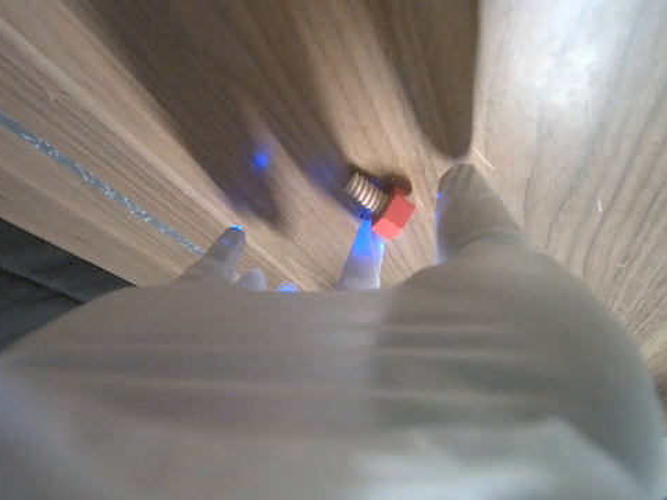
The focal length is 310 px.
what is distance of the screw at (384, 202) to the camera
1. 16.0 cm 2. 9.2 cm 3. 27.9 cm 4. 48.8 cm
1. 16.0 cm
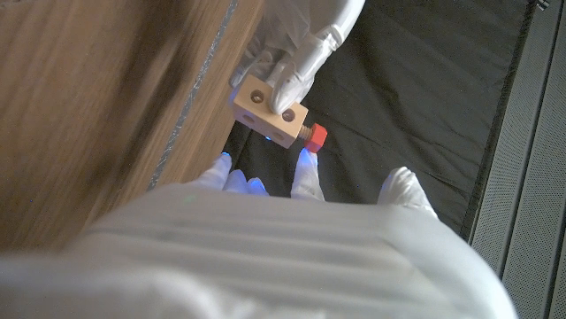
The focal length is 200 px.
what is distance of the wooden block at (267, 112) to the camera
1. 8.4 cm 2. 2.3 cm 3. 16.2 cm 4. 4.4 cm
3. 16.2 cm
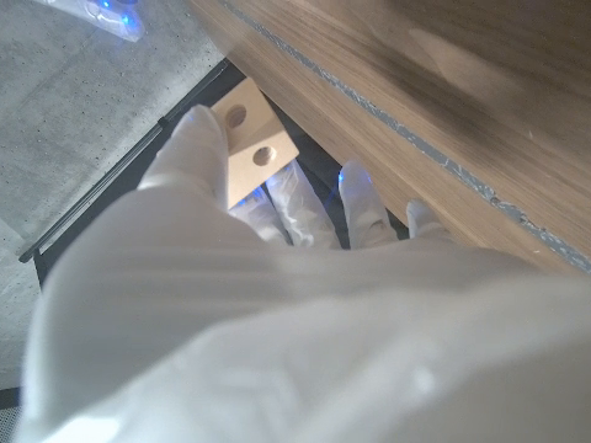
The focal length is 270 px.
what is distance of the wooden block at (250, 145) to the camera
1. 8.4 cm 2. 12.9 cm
2. 12.9 cm
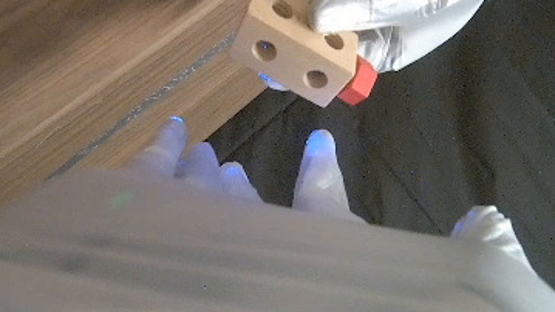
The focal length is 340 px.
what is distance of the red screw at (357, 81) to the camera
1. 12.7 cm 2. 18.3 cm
2. 18.3 cm
